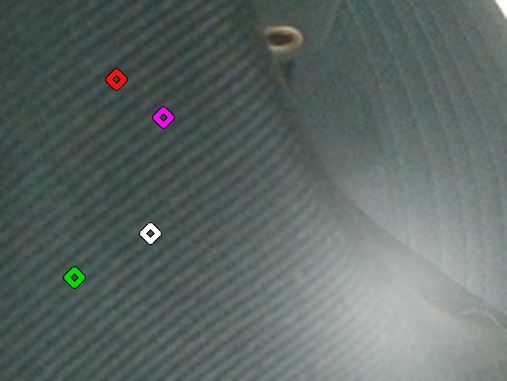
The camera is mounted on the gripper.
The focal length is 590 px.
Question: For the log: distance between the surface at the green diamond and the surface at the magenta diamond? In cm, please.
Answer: 1.7 cm

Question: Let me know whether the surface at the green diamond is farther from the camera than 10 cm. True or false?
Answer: false

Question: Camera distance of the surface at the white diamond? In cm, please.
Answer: 5.7 cm

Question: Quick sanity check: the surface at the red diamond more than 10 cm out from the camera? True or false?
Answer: false

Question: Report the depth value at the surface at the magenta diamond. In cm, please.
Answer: 5.6 cm

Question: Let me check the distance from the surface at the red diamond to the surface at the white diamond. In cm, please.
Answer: 1.5 cm

